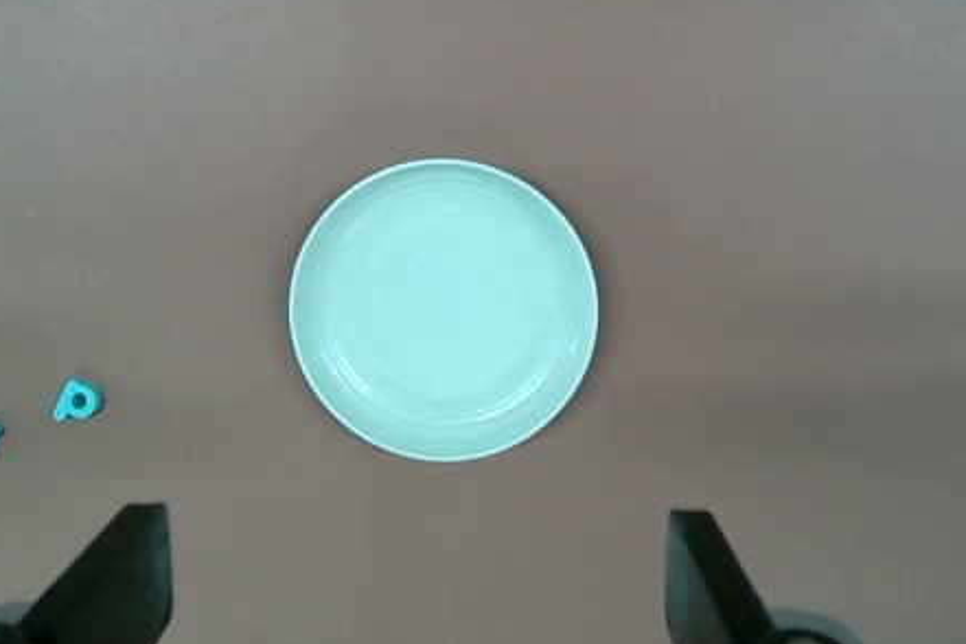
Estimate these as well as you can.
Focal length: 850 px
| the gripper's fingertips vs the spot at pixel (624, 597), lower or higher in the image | higher |
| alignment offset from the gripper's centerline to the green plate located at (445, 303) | left: 1 cm / down: 4 cm |
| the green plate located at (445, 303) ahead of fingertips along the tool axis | 40 cm |
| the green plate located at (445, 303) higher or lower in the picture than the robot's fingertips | higher |
